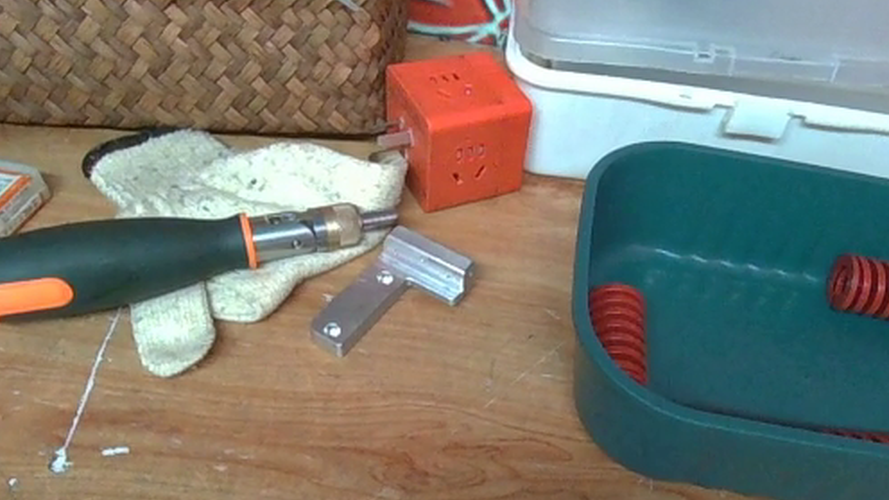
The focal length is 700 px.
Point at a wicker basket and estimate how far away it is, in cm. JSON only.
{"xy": [77, 45], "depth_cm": 34.9}
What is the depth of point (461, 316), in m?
0.34
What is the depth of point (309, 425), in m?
0.29
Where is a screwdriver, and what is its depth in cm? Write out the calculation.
Pixel: (69, 269)
Edges: (166, 217), (176, 288)
Apparent span = √((176 − 166)² + (288 − 217)²) = 72 px
Real span ≈ 3.1 cm
Depth = focal length × real span / apparent span = 700 × 3.1 / 72 = 30.1 cm
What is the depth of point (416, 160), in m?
0.37
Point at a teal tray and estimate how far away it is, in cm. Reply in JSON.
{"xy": [730, 241], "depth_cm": 37.0}
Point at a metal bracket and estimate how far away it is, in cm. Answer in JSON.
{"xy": [411, 260], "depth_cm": 33.7}
